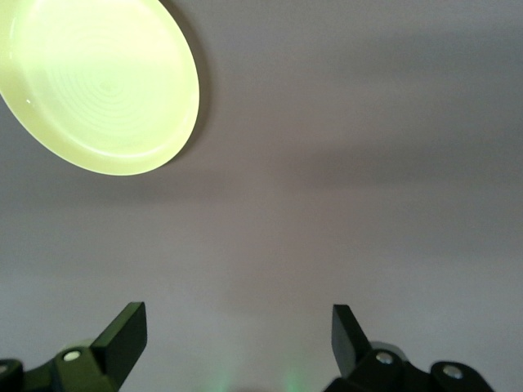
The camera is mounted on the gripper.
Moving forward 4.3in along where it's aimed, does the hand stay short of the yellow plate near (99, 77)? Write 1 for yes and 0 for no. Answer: 1
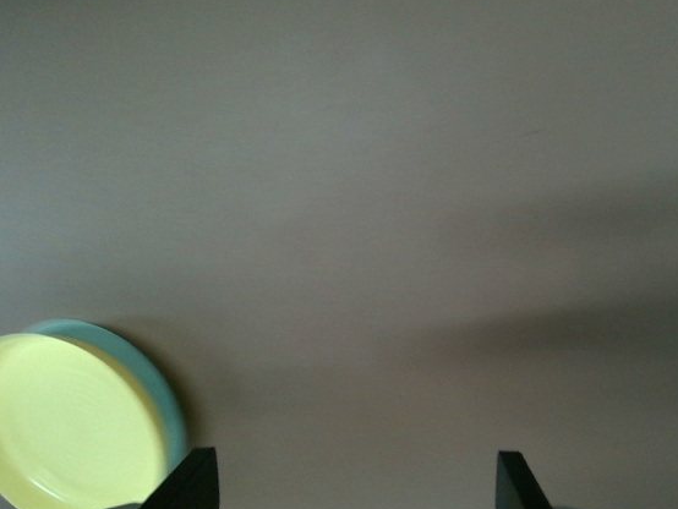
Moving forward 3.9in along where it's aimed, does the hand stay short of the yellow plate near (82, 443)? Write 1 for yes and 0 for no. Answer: 1
